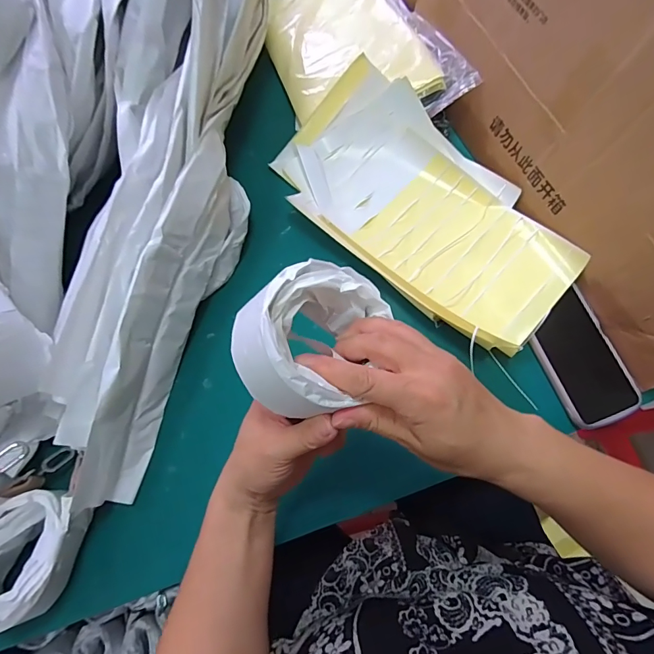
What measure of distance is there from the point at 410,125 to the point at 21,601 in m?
0.614

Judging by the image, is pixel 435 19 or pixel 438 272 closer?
pixel 438 272

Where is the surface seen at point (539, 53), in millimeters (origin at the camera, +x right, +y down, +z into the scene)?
(229, -291, 433)

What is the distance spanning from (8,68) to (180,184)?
0.217m

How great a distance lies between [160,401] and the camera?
41.9cm

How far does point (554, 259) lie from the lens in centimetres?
45.4

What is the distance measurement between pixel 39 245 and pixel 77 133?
0.150 m

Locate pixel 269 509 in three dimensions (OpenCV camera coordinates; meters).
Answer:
(-0.043, 0.140, 0.307)

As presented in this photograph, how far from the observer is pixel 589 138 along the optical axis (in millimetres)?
406

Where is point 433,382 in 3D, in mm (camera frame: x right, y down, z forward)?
(61, 32, 227)

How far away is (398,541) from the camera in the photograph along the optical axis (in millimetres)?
451

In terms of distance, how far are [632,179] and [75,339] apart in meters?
0.531

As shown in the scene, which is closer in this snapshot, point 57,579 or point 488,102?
point 57,579

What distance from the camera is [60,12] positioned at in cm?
48.4

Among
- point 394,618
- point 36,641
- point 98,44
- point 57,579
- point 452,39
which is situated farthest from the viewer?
point 36,641

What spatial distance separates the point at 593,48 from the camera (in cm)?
38.2

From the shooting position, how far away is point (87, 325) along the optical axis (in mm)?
367

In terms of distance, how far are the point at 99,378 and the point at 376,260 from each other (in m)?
0.295

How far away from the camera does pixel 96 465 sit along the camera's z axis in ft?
1.174

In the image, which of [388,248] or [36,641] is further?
[36,641]

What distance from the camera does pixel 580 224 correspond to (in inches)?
17.24

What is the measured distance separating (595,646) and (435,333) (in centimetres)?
30.2

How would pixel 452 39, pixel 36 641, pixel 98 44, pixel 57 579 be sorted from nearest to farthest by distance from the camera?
1. pixel 57 579
2. pixel 98 44
3. pixel 452 39
4. pixel 36 641
